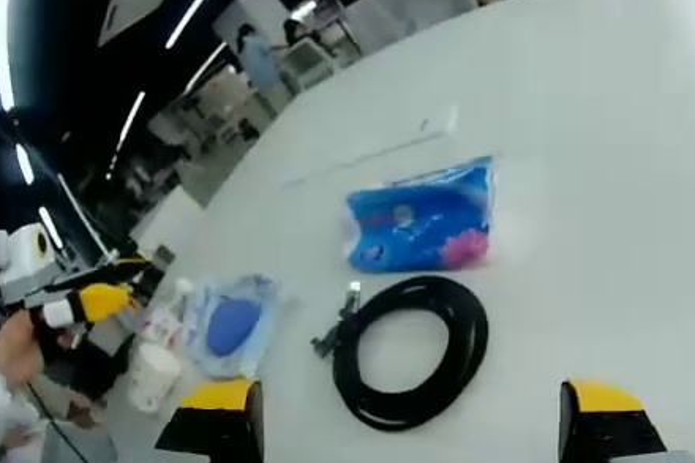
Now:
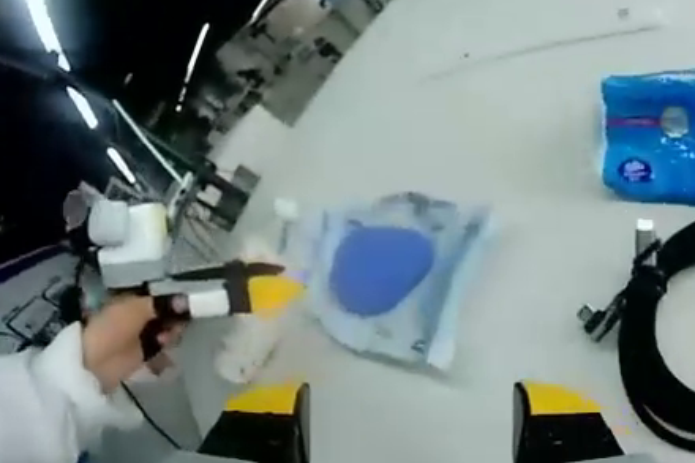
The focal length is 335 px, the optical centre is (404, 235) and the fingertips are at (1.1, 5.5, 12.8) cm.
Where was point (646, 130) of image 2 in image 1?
[385, 223]
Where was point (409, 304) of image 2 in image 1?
[243, 347]
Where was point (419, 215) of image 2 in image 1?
[257, 290]
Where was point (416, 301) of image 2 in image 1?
[247, 345]
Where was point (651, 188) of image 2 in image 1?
[378, 264]
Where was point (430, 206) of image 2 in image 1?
[262, 283]
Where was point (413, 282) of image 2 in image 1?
[247, 333]
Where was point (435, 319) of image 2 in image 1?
[254, 357]
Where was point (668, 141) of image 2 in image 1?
[398, 230]
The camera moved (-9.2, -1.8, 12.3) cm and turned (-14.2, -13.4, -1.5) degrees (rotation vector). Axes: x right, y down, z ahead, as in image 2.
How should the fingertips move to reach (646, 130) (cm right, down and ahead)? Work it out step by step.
Same point in image 1: (385, 223)
Lens distortion: too large to triangulate
Estimated depth ≈ 15.1 cm
Right of the camera ≈ 14.2 cm
Down from the camera ≈ -6.1 cm
From the fingertips = (right, down, depth) − fingertips = (14.2, -6.1, 15.1) − (1.1, 5.5, 12.8) = (13.1, -11.6, 2.3) cm
Would the fingertips close on that exact spot? no
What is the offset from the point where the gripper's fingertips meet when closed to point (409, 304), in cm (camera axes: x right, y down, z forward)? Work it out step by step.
Same point in image 1: (243, 347)
Lens distortion: too large to triangulate
Estimated depth ≈ 21.8 cm
Right of the camera = (x − centre x) × depth ÷ focal length = (409 − 404) × 21.8 ÷ 335 = 0.3 cm
Down from the camera = (y − centre y) × depth ÷ focal length = (304 − 235) × 21.8 ÷ 335 = 4.5 cm
From the fingertips = (right, down, depth) − fingertips = (0.3, 4.5, 21.8) − (1.1, 5.5, 12.8) = (-0.8, -1.0, 9.0) cm
Would the fingertips close on that exact spot? no
